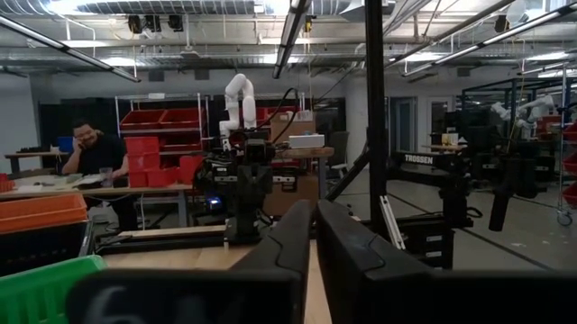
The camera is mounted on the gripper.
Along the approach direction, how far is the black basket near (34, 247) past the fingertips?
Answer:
111 mm.
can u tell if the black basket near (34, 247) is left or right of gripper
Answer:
Left.
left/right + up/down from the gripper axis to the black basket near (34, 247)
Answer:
Left 229 mm, then down 96 mm.
